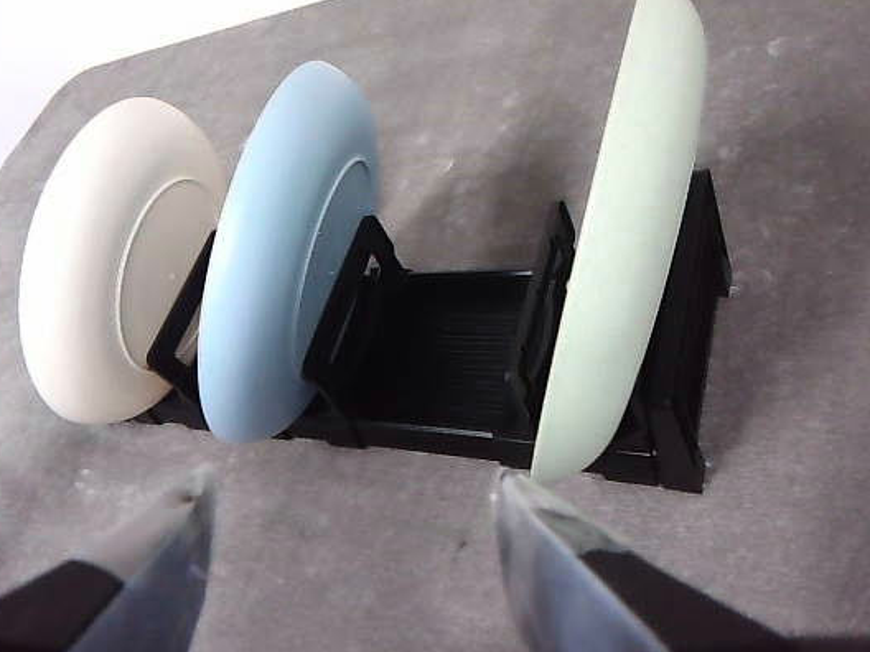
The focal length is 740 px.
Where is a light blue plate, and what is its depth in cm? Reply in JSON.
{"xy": [302, 190], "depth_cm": 31.1}
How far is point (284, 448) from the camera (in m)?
0.458
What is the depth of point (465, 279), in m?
0.438
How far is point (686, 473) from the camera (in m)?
0.317
